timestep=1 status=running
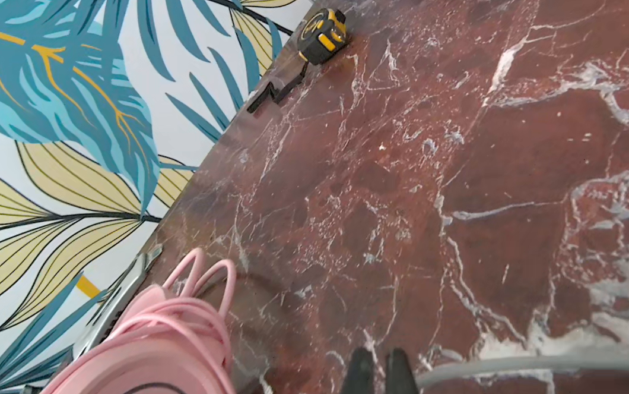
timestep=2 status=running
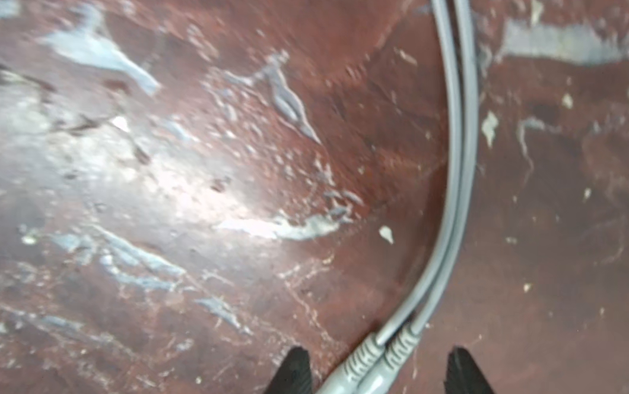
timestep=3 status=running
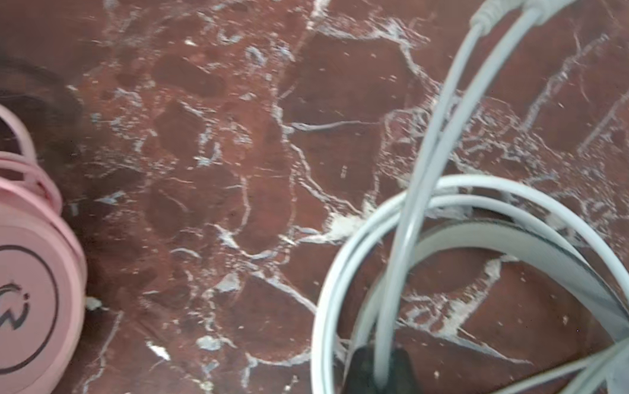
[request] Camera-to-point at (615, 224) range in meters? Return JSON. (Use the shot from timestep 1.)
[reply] {"answer_m": 0.150}
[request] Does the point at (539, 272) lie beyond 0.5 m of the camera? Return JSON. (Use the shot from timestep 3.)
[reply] {"answer": false}
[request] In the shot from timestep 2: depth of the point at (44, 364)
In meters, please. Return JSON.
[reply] {"answer_m": 0.143}
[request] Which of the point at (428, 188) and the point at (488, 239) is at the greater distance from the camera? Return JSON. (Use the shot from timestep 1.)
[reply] {"answer": "point at (428, 188)"}
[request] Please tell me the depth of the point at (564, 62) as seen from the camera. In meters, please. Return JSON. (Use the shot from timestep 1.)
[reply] {"answer_m": 0.203}
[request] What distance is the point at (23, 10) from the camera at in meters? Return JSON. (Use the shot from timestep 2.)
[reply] {"answer_m": 0.098}
